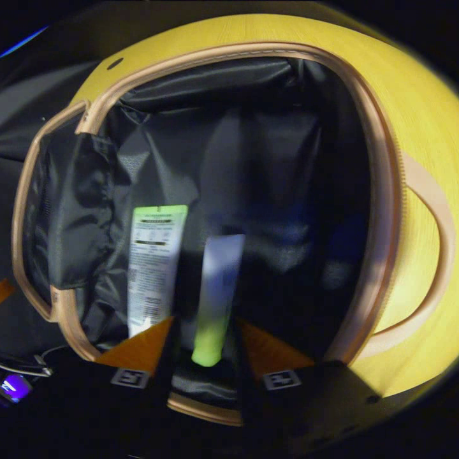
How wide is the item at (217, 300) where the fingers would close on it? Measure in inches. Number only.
0.8
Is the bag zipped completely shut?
No, the bag is open and its dark interior is visible.
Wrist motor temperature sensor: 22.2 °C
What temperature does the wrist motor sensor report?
22.2 °C
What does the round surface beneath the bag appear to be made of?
It appears to be made of wood with a yellowish finish.
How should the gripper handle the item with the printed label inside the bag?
It should grasp the item gently by its sides and lift it clear of the bag's rim without squeezing it hard.
